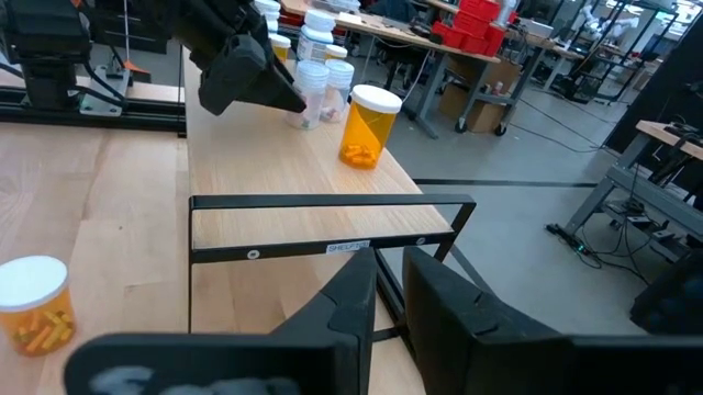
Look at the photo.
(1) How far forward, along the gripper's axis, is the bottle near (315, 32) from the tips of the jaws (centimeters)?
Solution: Roughly 41.9 centimeters
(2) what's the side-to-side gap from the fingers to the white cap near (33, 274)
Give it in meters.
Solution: Left: 0.238 meters
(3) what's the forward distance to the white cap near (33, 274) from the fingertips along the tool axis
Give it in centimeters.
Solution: Roughly 11.9 centimeters
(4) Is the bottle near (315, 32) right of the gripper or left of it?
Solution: Left
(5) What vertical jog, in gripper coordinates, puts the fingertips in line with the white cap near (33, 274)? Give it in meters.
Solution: Down: 0.082 meters
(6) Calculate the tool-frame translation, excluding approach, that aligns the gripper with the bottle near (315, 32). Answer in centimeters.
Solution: Left: 6.0 centimeters, up: 9.9 centimeters
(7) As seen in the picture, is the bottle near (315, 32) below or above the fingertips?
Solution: Above
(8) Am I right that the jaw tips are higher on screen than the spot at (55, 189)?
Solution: No
